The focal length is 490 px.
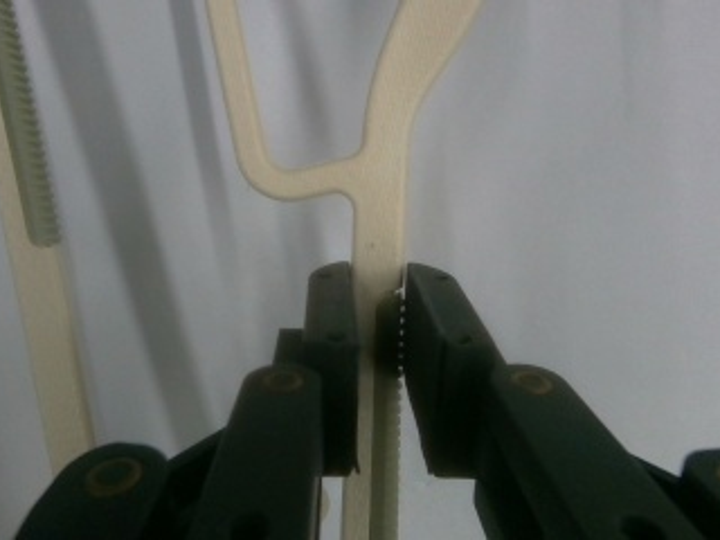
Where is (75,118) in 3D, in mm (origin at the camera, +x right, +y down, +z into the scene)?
(-70, -37, 116)

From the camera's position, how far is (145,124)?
0.433 ft

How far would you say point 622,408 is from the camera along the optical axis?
0.18 m

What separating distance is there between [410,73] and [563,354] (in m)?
0.12

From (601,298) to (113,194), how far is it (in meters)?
0.16

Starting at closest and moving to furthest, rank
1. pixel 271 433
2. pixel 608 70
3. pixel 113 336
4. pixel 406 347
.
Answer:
pixel 271 433 < pixel 406 347 < pixel 113 336 < pixel 608 70

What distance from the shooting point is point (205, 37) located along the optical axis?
122 mm

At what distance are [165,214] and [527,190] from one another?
11.1cm

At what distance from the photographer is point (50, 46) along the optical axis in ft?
0.36

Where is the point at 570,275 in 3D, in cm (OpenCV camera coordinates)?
(6.9, 0.2, 16.5)

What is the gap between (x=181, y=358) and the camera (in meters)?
0.14

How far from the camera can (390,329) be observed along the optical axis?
90 mm

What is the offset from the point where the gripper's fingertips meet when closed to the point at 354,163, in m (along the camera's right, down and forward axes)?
(-0.003, -0.025, -0.027)

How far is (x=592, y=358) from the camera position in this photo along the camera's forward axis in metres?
0.17

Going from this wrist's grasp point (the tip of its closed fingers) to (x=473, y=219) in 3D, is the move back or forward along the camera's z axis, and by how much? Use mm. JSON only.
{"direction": "forward", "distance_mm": 42}

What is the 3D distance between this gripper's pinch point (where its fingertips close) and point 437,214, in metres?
0.05

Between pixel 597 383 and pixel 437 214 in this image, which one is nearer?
pixel 437 214

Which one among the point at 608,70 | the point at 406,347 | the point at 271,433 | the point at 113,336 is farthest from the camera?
the point at 608,70

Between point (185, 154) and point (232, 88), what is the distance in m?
0.03

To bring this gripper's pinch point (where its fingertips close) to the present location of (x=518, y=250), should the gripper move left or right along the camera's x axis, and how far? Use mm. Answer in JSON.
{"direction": "right", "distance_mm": 48}

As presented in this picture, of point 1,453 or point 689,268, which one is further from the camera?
point 689,268

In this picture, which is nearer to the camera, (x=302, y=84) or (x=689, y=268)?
(x=302, y=84)

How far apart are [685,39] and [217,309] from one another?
0.17 metres

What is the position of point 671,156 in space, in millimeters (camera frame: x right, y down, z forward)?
(102, -37, 165)

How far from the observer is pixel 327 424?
0.07m

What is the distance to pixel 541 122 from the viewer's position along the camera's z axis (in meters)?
0.15

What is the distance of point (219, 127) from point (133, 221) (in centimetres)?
3.8
